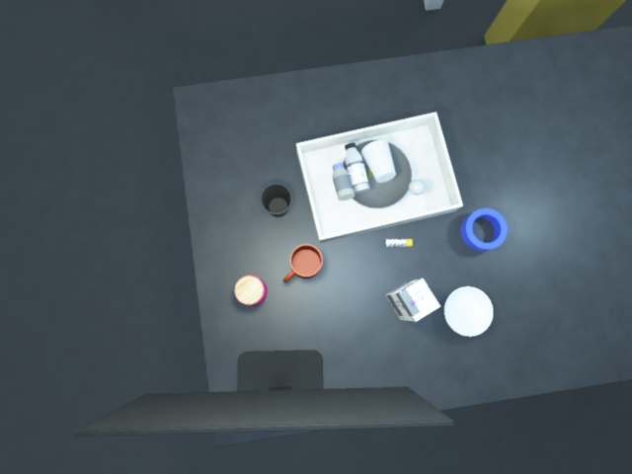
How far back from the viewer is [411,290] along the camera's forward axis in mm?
1176

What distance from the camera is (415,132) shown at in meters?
1.429

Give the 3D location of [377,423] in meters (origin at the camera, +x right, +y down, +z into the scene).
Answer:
(0.100, 0.302, 0.837)

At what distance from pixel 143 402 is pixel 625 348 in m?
1.213

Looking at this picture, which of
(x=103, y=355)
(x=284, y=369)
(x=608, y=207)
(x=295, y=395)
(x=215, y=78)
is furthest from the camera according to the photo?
(x=215, y=78)

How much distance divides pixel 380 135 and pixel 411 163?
114 millimetres

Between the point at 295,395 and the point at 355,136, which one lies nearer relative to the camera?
the point at 295,395

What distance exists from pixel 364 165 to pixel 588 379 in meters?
0.813

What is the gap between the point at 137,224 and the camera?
2.222m

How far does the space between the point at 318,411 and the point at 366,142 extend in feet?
2.401

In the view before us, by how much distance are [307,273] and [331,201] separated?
0.203m

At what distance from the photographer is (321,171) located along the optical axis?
4.622 feet

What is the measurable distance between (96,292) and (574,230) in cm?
182.4

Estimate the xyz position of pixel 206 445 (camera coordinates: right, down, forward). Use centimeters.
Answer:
(-44.5, 85.1, 210.1)

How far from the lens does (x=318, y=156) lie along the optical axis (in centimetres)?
141.4

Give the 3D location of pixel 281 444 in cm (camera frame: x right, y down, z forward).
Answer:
(-13.9, 85.0, 210.7)

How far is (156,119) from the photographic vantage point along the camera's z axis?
228.9 centimetres

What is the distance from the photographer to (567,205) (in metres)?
1.411

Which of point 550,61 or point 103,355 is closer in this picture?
point 550,61

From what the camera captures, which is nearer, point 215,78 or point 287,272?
point 287,272

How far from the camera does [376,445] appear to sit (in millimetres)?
2113

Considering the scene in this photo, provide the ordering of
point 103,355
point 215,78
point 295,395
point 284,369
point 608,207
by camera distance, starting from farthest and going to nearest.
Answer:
point 215,78
point 103,355
point 608,207
point 284,369
point 295,395

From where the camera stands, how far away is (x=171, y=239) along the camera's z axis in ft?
7.269
